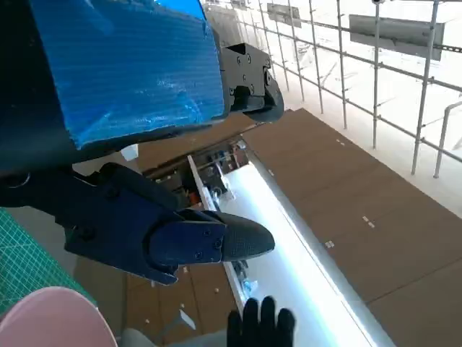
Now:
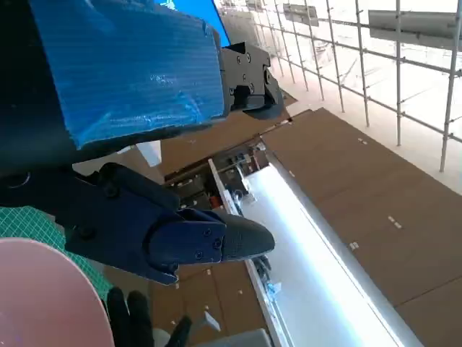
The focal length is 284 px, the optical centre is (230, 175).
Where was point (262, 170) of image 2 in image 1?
[241, 168]
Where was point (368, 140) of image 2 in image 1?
[346, 142]
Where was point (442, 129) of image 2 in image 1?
[414, 133]
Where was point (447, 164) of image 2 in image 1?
[418, 167]
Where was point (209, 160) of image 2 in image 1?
[189, 156]
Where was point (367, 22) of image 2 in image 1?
[347, 26]
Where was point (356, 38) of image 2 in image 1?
[336, 41]
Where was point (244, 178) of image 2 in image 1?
[223, 175]
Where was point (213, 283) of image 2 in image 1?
[189, 280]
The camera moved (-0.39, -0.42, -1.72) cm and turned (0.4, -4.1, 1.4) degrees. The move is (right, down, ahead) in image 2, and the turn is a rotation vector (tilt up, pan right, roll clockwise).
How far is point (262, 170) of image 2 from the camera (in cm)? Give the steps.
Match in image 1: (241, 168)
Lens distortion: small
Corrected for the turn = (241, 168) rotated by (-0.4, 4.1, -1.4) degrees = (261, 169)
Parallax in x = 261 − 262 = -1 px, too small to triangulate
Depth by eye ≈ 345.6 cm
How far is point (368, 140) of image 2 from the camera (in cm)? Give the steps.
Match in image 1: (346, 142)
Lens distortion: small
Corrected for the turn = (346, 142) rotated by (-0.4, 4.1, -1.4) degrees = (370, 140)
Parallax in x = 370 − 368 = 2 px, too small to triangulate
Depth by eye ≈ 296.7 cm
